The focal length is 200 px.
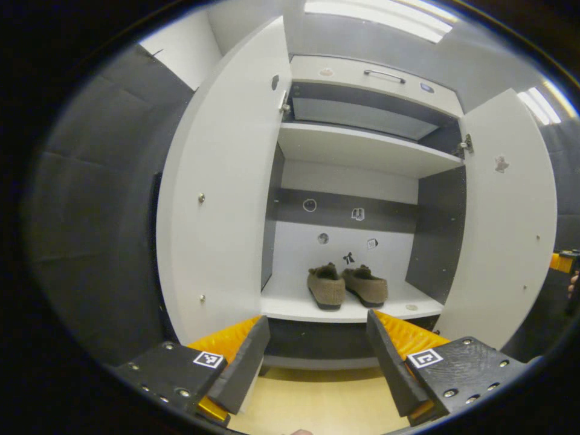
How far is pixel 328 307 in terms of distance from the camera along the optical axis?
448mm

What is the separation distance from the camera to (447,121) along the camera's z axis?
40.5 cm

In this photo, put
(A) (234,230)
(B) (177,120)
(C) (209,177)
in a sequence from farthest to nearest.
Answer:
(B) (177,120) → (A) (234,230) → (C) (209,177)

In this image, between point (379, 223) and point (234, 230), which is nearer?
point (234, 230)

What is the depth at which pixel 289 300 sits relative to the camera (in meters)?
0.495

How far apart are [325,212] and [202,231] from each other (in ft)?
1.726

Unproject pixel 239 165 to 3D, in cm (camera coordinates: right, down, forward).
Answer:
(-6.9, -7.9, 24.6)

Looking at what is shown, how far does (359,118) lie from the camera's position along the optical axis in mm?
575

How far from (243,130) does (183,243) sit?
0.178 m

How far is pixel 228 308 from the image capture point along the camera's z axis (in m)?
0.237

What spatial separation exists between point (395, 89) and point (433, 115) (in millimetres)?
172

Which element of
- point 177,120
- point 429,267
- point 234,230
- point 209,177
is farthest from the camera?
point 177,120

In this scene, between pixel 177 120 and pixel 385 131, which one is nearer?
pixel 385 131

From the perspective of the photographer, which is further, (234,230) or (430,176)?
(430,176)

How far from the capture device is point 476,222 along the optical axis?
320mm

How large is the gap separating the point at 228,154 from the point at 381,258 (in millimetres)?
632

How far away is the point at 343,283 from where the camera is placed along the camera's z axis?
459 millimetres

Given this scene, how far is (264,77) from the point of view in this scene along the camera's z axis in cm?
23.3

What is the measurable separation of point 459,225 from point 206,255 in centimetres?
60.2

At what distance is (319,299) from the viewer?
0.441 meters

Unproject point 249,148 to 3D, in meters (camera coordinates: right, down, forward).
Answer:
(-0.062, -0.116, 0.267)

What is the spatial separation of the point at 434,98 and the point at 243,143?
58.7 cm

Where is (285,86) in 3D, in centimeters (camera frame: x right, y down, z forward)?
(-2.4, -36.2, 36.8)
